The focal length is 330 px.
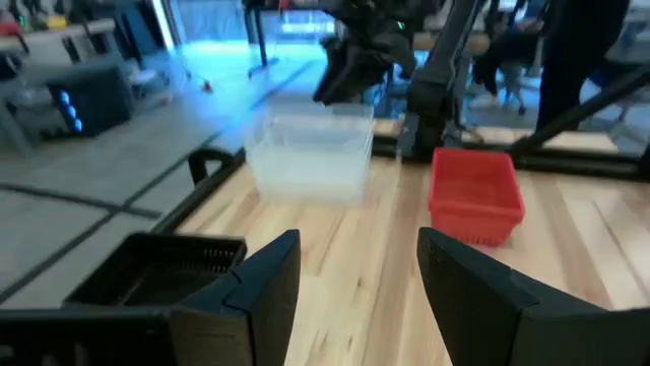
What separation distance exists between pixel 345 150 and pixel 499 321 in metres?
0.414

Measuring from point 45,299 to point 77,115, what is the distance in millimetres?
1973

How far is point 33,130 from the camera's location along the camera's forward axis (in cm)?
298.6

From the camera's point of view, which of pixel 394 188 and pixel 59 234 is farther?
pixel 59 234

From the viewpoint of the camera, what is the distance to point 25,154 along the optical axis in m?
2.722

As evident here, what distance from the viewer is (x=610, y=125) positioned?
214.2 cm

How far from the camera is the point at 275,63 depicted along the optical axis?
4.527 metres

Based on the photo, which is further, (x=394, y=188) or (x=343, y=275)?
(x=394, y=188)

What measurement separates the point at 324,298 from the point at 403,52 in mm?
298

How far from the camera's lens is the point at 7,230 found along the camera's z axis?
1.881 meters

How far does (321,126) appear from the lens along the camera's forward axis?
596 mm

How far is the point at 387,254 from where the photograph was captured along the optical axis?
17.48 inches

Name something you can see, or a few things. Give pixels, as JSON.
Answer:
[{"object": "clear baskets", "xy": [309, 153]}]

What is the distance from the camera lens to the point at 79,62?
3.164m

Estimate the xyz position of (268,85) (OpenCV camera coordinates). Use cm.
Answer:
(-68.2, -115.3, 376.5)

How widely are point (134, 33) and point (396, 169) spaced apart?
4.799m

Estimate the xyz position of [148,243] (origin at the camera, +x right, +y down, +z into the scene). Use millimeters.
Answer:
(-224, 71, 408)

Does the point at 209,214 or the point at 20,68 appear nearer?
the point at 209,214
